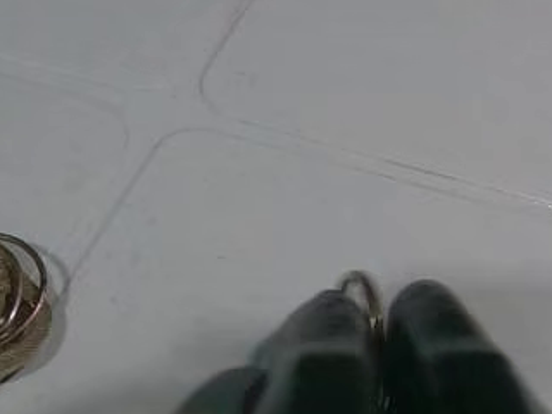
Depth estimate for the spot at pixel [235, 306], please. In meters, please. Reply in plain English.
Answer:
The spot at pixel [235, 306] lies at roughly 0.12 m from the camera.
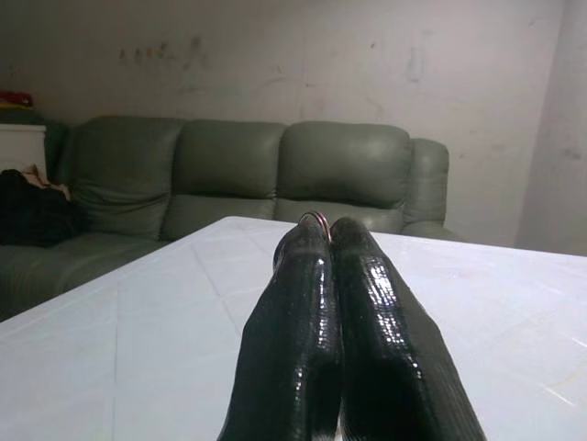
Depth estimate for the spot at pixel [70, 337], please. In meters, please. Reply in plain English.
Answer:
The spot at pixel [70, 337] lies at roughly 0.35 m from the camera.
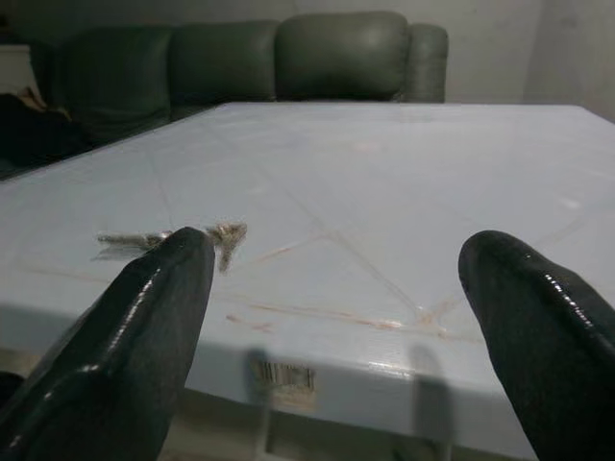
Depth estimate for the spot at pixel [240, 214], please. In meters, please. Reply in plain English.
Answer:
The spot at pixel [240, 214] lies at roughly 0.33 m from the camera.
